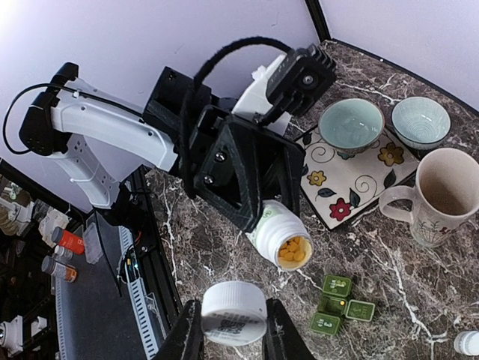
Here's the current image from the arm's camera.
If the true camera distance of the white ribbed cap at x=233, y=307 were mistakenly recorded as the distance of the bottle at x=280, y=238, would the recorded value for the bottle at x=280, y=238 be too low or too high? too low
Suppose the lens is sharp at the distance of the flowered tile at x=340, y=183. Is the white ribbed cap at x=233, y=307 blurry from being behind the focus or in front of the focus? in front of the focus
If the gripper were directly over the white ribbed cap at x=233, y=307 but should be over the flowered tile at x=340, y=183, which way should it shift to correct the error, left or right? right
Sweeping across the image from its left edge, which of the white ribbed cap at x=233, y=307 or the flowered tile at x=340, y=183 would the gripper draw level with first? the white ribbed cap
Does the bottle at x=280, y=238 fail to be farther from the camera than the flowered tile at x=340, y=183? yes
